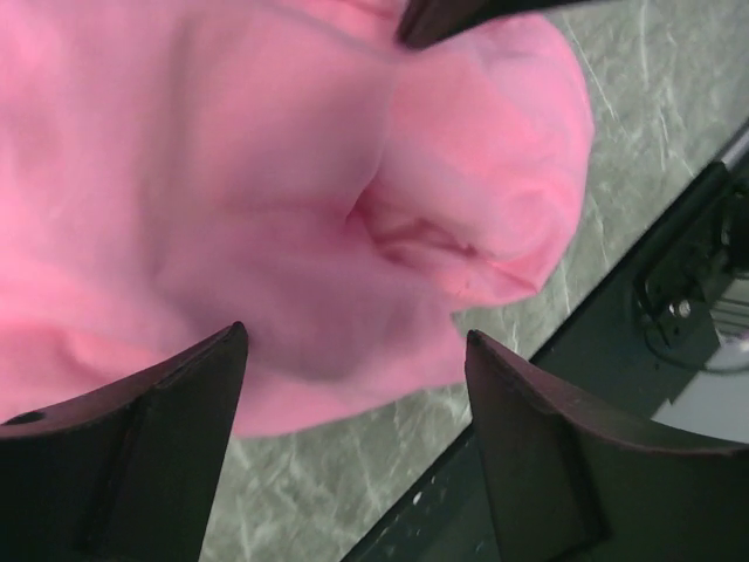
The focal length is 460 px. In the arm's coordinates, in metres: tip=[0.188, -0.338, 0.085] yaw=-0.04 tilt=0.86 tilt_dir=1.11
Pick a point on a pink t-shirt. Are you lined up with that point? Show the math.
Pink t-shirt: at (217, 163)
Spot straight below the gripper: (328, 323)
Gap right in the image ≈ -0.039 m
Gap up in the image ≈ 0.055 m
Image right, in the arm's axes = (cos(yaw), sin(yaw)) = (cos(-0.04), sin(-0.04)) = (0.999, -0.040)
Image up, in the arm's axes = (-sin(yaw), cos(yaw)) = (0.040, 0.999)
Move = gap right * image right + gap up * image up = -0.039 * (0.999, -0.040) + 0.055 * (0.040, 0.999) = (-0.037, 0.057) m
Target = tip + move = (0.188, -0.338) + (-0.037, 0.057) = (0.151, -0.281) m
Distance to move = sqrt((-0.037)^2 + 0.057^2) = 0.068 m
Lined up (within 0.02 m)? 0.068 >= 0.02, so no
